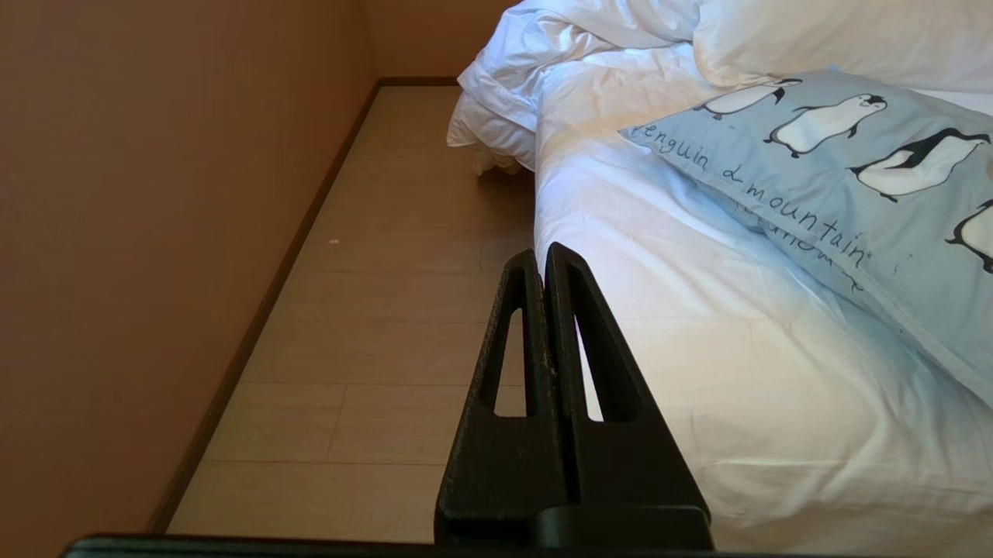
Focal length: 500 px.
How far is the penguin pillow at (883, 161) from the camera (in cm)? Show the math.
Actual size ≈ 23.6 cm
Opposite edges: (806, 268), (931, 97)
Size in the image = √((931 − 806)² + (268 − 97)²) = 212 px
Depth = focal length × actual size / size in the image = 500 × 23.6 / 212 = 55.7 cm
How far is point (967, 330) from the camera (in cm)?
41.0
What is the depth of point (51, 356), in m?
0.745
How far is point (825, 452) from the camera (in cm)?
45.2
